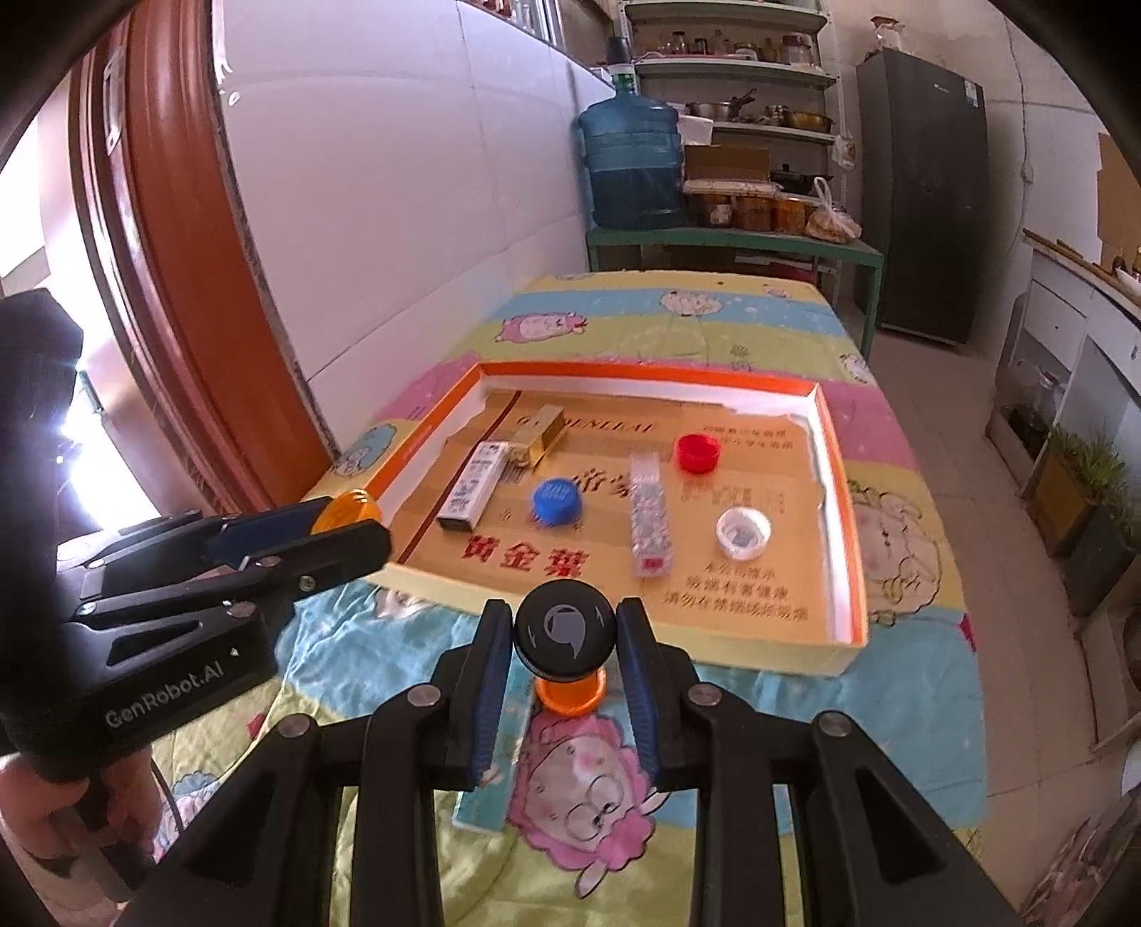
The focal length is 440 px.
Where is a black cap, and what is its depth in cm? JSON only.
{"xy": [564, 622], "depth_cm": 11.7}
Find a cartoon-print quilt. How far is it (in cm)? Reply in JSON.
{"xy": [592, 844], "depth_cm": 13.7}
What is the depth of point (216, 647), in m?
0.066
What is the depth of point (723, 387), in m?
0.328
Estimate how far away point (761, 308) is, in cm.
50.9
